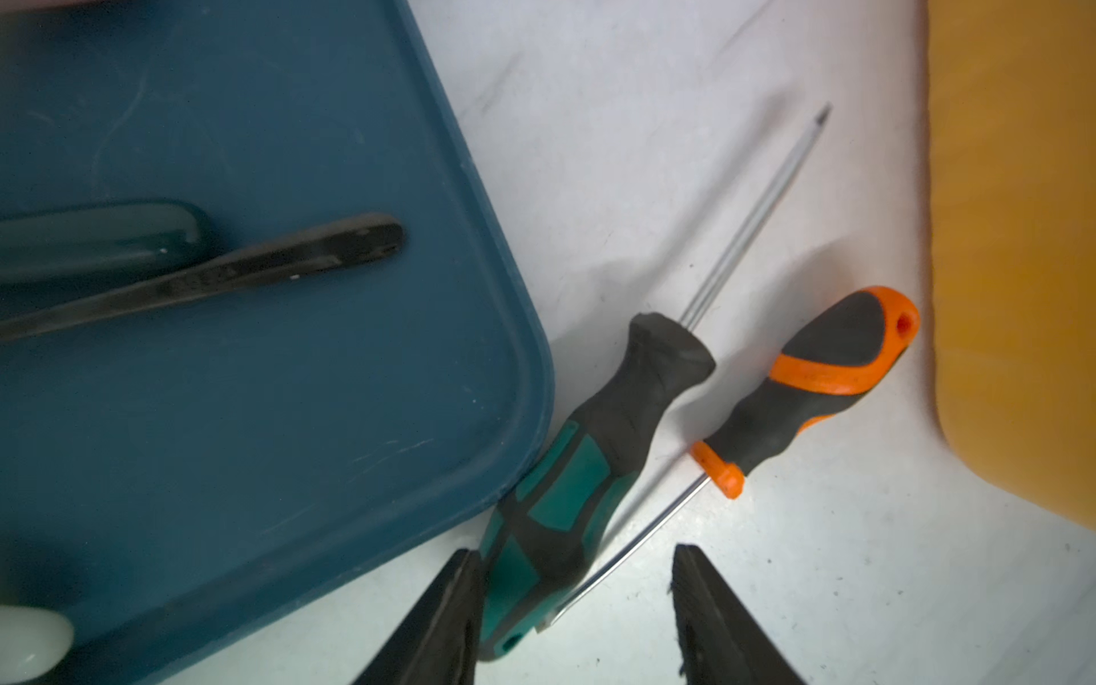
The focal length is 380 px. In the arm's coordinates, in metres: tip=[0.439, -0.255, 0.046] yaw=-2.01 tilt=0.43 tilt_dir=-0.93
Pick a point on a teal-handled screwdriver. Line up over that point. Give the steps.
Teal-handled screwdriver: pixel (549, 519)
Where the gripper would land: (567, 561)
Gap right in the picture ≈ -0.004 m
Gap up in the picture ≈ 0.010 m
Picture right, in the arm's axes = (cos(yaw), sin(yaw)) = (cos(-2.01), sin(-2.01)) = (-0.425, -0.905)
Picture up, in the arm's axes = (-sin(yaw), cos(yaw)) = (0.905, -0.425)
Move = gap right × picture right + gap up × picture up = -0.004 × (-0.425, -0.905) + 0.010 × (0.905, -0.425) = (0.011, -0.001) m
Goal = tip + move = (0.439, -0.255) + (0.011, -0.001) = (0.450, -0.256) m
Distance to move = √(0.011² + (-0.001)²) = 0.011 m
Lined up before the move (within 0.02 m)? 0.011 < 0.02, so yes
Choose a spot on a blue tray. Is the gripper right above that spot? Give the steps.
Blue tray: pixel (241, 443)
Where the gripper would land: (567, 561)
Gap right in the picture ≈ -0.082 m
Gap up in the picture ≈ 0.026 m
Picture right, in the arm's axes = (cos(yaw), sin(yaw)) = (cos(-2.01), sin(-2.01)) = (-0.425, -0.905)
Picture up, in the arm's axes = (-sin(yaw), cos(yaw)) = (0.905, -0.425)
Move = gap right × picture right + gap up × picture up = -0.082 × (-0.425, -0.905) + 0.026 × (0.905, -0.425) = (0.058, 0.063) m
Goal = tip + move = (0.439, -0.255) + (0.058, 0.063) = (0.497, -0.192) m
Distance to move = √(0.058² + 0.063²) = 0.086 m
Lined up (within 0.02 m)? 0.086 ≥ 0.02, so no
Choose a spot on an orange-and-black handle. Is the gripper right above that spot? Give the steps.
Orange-and-black handle: pixel (846, 348)
Where the gripper would land: (567, 561)
Gap right in the picture ≈ 0.085 m
Gap up in the picture ≈ 0.047 m
Picture right, in the arm's axes = (cos(yaw), sin(yaw)) = (cos(-2.01), sin(-2.01)) = (-0.425, -0.905)
Picture up, in the arm's axes = (-sin(yaw), cos(yaw)) = (0.905, -0.425)
Move = gap right × picture right + gap up × picture up = 0.085 × (-0.425, -0.905) + 0.047 × (0.905, -0.425) = (0.006, -0.097) m
Goal = tip + move = (0.439, -0.255) + (0.006, -0.097) = (0.445, -0.352) m
Distance to move = √(0.006² + (-0.097)²) = 0.097 m
Lined up (within 0.02 m)? 0.097 ≥ 0.02, so no
